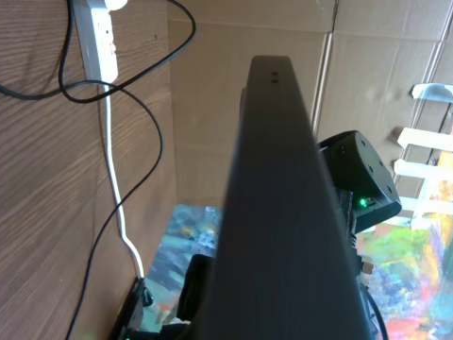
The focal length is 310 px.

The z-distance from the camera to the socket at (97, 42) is 17.2 inches.
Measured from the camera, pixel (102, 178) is 20.9 inches away.
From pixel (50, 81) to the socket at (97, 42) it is 3.8 inches.
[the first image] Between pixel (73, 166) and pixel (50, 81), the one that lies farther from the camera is pixel (73, 166).
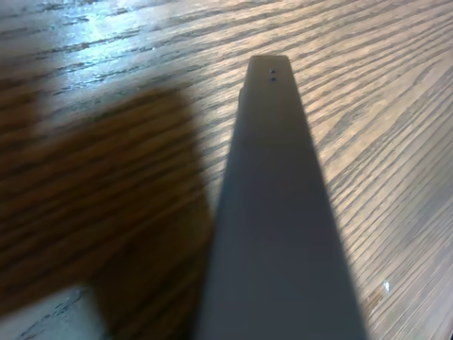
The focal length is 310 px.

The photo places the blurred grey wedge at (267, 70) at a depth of 3.6 inches.
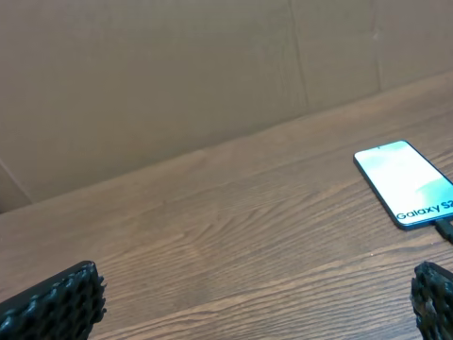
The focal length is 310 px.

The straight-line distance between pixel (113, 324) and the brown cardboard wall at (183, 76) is 16.7 inches.
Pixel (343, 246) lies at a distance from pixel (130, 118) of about 18.7 inches.
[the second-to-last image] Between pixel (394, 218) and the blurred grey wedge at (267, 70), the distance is 5.8 inches.
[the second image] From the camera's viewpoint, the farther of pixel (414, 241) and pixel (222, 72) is pixel (414, 241).
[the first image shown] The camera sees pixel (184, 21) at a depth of 33.0 inches.
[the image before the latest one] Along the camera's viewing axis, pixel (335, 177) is 5.6 inches out.
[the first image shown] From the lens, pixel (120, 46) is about 22.1 inches away.
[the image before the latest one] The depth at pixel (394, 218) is 7.4 inches.
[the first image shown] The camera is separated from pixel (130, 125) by 25.0 inches.
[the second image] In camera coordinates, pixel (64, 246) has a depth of 3.3 inches.
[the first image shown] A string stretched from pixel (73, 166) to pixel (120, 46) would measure 9.8 inches.
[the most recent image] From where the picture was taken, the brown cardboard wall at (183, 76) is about 22.9 inches away.
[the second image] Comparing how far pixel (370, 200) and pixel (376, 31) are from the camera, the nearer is pixel (376, 31).
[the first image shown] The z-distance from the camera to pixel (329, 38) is 32.4 inches.
